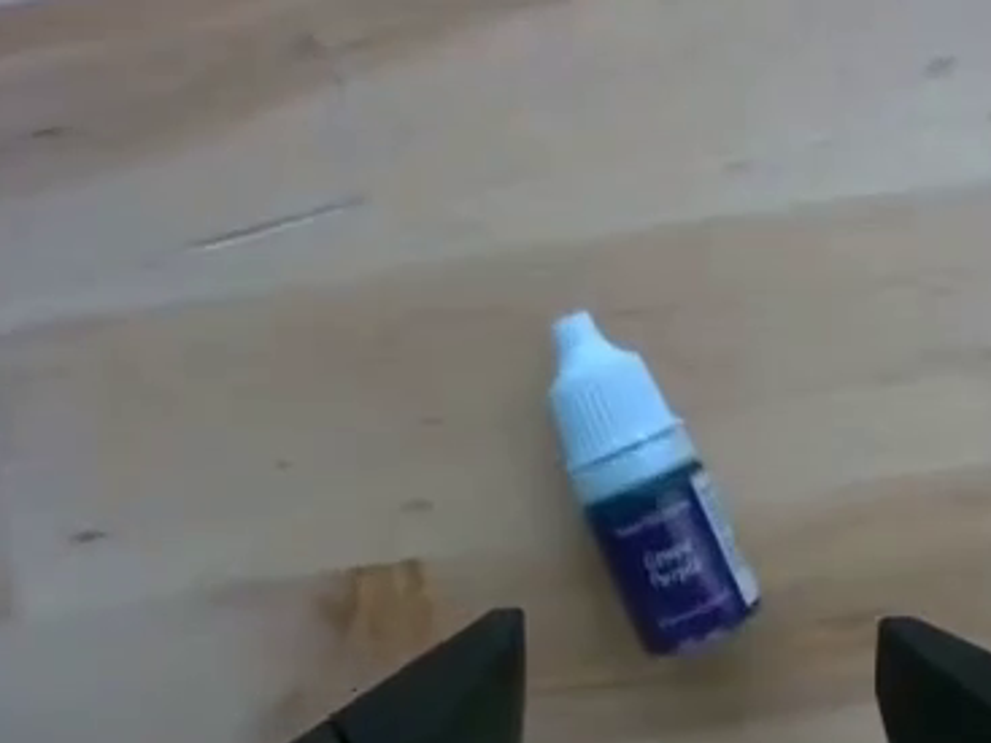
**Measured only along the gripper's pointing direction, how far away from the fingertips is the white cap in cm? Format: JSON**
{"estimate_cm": 2.0}

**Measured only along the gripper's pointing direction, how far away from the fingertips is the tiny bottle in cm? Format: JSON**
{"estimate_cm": 1.5}

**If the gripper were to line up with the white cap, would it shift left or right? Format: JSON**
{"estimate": "left"}

